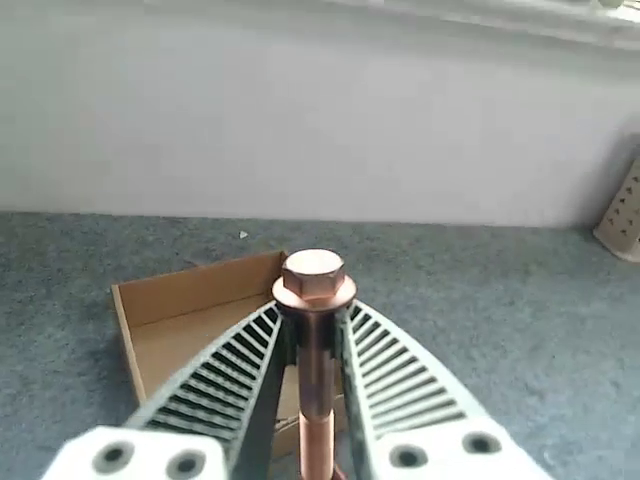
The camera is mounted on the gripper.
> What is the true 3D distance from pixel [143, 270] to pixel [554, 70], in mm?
489 millimeters
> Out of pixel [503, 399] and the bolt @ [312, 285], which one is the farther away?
pixel [503, 399]
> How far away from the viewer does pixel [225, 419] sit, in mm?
88 millimeters
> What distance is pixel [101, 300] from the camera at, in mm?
397 millimeters
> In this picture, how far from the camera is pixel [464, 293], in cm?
49.7 centimeters
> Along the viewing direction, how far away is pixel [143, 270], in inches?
17.2 inches
